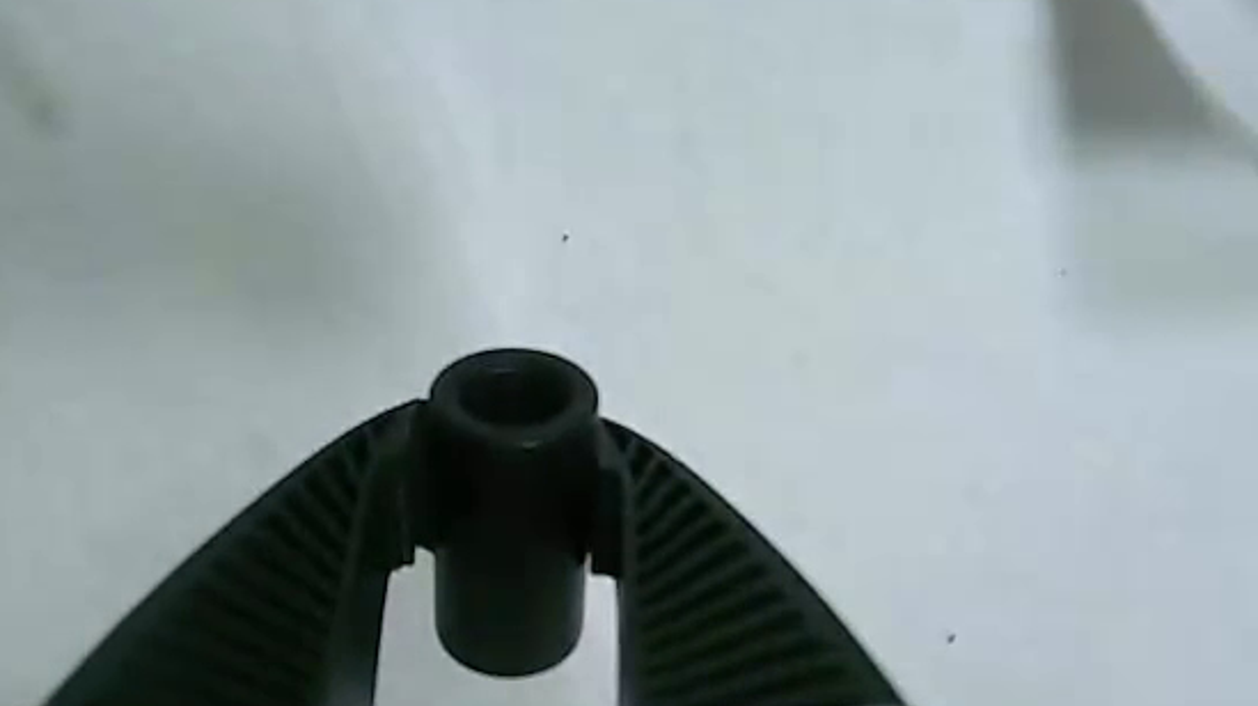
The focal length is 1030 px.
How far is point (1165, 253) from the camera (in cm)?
18.1
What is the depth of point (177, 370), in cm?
18.7
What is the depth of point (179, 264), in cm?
18.1
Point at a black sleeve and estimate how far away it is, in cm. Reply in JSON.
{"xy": [514, 514], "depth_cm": 12.5}
